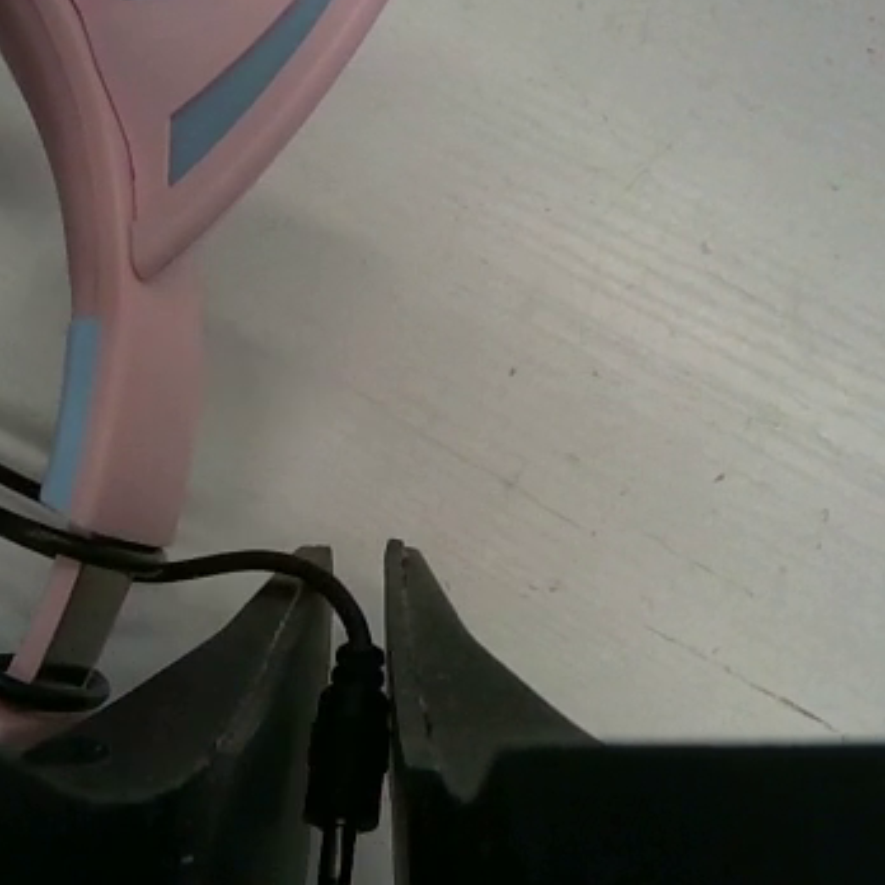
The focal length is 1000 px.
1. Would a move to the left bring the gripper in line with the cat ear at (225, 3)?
Yes
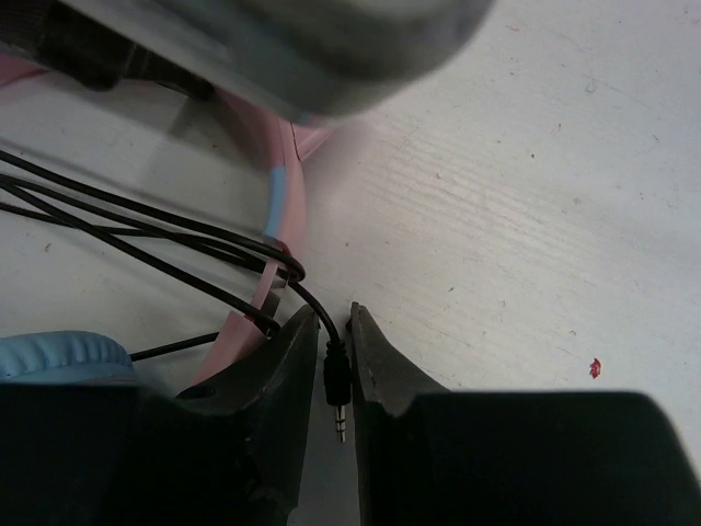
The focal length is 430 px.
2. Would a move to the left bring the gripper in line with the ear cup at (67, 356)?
Yes
